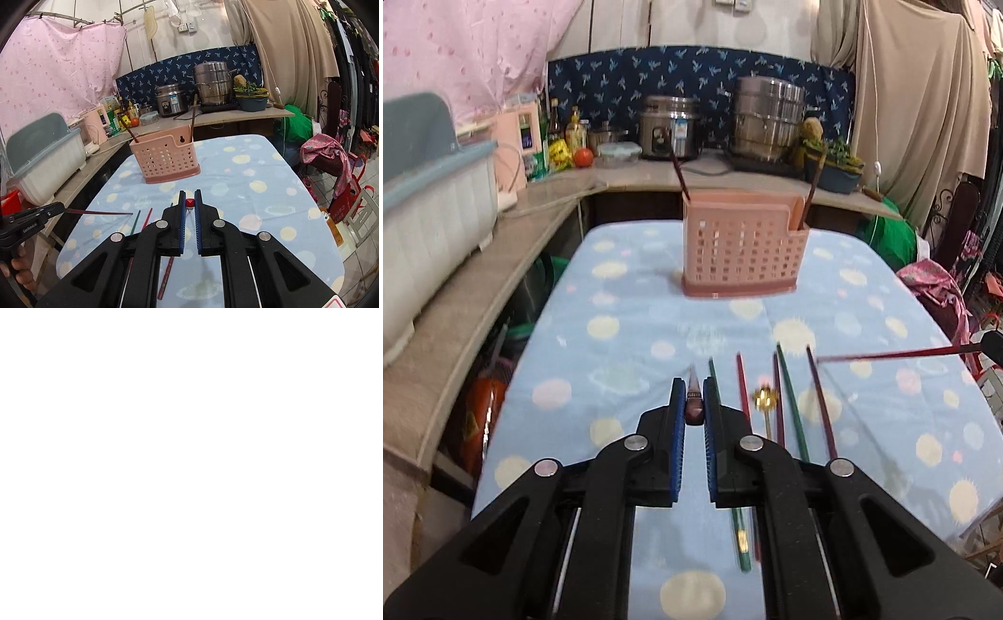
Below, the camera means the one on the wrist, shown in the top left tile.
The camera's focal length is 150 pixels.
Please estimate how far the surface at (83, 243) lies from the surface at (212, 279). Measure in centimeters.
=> 34.9 cm
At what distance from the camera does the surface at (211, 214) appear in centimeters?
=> 8.5 cm
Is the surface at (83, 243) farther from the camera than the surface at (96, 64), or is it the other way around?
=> The surface at (96, 64)
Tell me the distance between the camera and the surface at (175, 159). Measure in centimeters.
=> 43.4 cm
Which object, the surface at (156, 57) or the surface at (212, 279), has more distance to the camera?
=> The surface at (156, 57)
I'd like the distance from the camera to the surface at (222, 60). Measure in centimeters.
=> 110.4 cm
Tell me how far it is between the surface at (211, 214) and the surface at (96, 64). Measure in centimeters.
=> 147.9 cm
